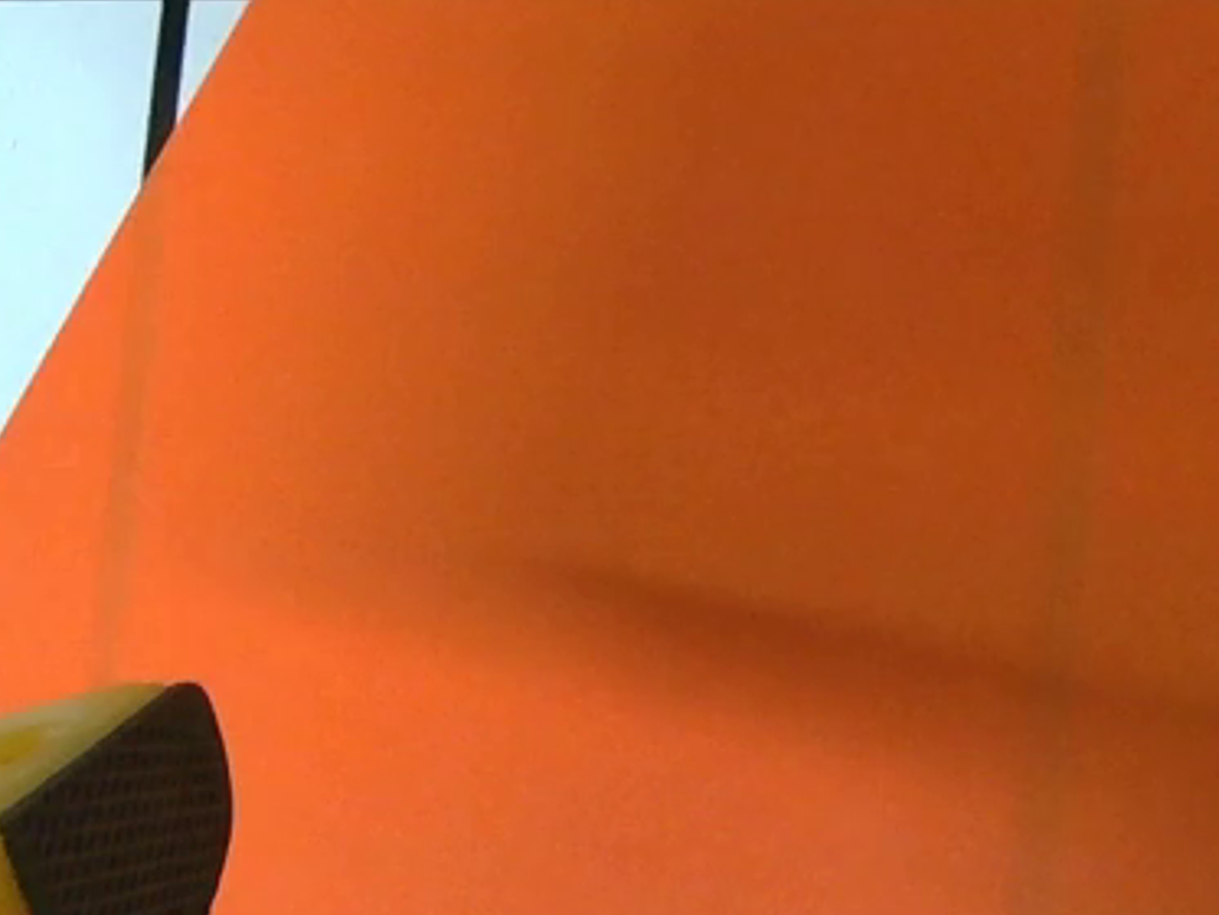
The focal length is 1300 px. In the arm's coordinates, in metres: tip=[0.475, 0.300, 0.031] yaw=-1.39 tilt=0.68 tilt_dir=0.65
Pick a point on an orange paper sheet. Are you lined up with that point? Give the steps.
Orange paper sheet: pixel (831, 354)
Going straight down, the gripper lands at: (888, 699)
Gap right in the picture ≈ -0.004 m
Gap up in the picture ≈ 0.030 m
Picture right, in the arm's axes = (cos(yaw), sin(yaw)) = (cos(-1.39), sin(-1.39)) = (0.180, -0.984)
Picture up, in the arm's axes = (-sin(yaw), cos(yaw)) = (0.984, 0.180)
Move = gap right * picture right + gap up * picture up = -0.004 * (0.180, -0.984) + 0.030 * (0.984, 0.180) = (0.029, 0.009) m
Goal = tip + move = (0.475, 0.300) + (0.029, 0.009) = (0.504, 0.309) m
Length of the move = sqrt(0.029^2 + 0.009^2) = 0.030 m
Lined up (within 0.02 m)? 0.030 >= 0.02, so no
